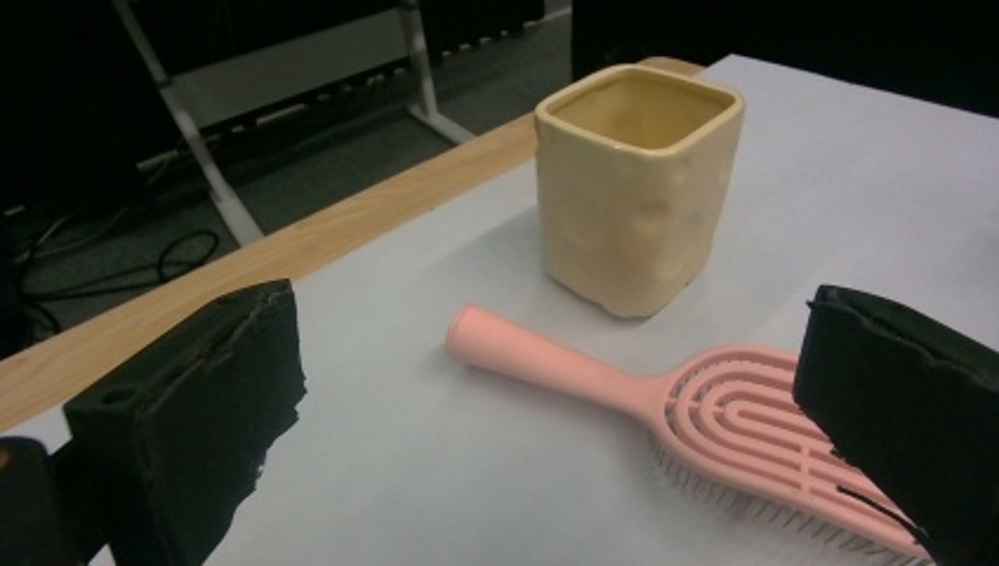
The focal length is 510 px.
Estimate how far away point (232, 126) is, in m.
1.66
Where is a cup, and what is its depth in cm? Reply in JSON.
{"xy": [639, 126], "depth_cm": 29.8}
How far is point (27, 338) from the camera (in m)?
1.23
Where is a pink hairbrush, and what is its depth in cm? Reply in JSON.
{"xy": [726, 420], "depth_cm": 21.1}
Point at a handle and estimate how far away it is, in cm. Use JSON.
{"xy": [491, 343], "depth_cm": 25.3}
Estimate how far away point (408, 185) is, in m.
0.46
